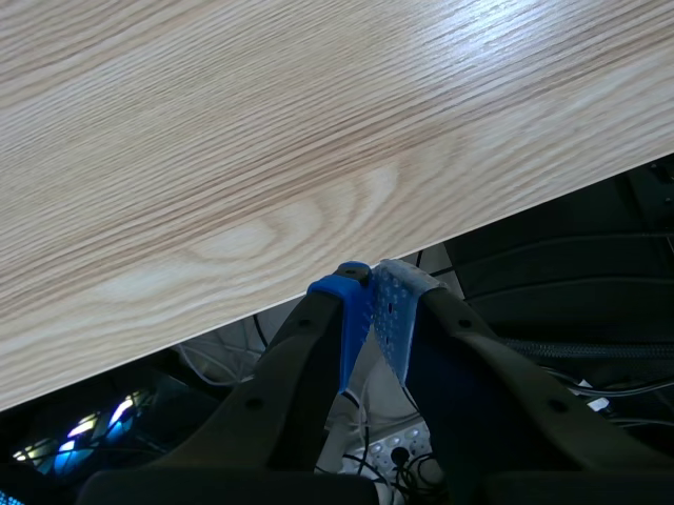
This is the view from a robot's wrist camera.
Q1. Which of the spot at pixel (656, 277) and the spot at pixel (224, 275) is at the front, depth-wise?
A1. spot at pixel (224, 275)

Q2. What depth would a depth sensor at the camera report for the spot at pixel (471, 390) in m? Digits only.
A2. 0.081

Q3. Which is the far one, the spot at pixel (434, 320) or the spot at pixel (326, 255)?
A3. spot at pixel (326, 255)

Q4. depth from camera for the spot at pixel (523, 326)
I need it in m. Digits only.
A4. 0.370

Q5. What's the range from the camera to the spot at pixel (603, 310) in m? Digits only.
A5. 0.358

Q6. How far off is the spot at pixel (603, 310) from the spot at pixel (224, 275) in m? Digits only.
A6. 0.339

